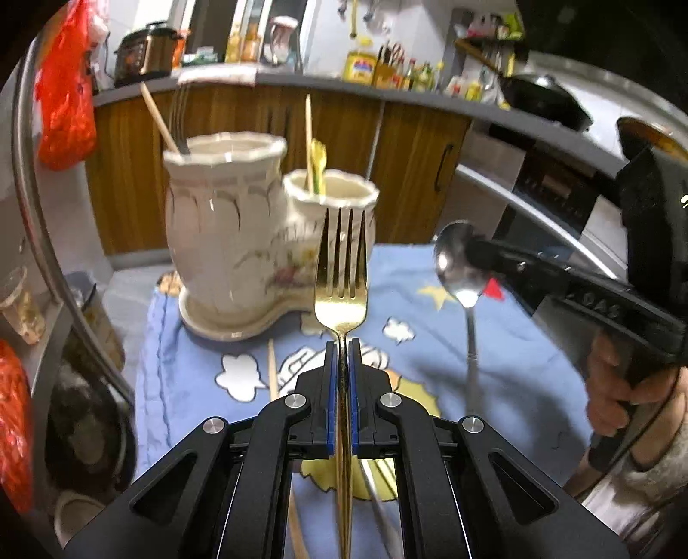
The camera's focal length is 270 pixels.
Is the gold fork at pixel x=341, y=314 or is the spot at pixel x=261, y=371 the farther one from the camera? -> spot at pixel x=261, y=371
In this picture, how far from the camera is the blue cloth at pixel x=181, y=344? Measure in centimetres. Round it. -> 19
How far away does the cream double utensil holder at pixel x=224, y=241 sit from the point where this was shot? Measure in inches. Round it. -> 6
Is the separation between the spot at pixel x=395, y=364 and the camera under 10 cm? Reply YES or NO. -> NO
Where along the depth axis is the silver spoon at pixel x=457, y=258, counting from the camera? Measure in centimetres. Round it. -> 16
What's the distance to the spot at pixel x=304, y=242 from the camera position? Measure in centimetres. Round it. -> 19
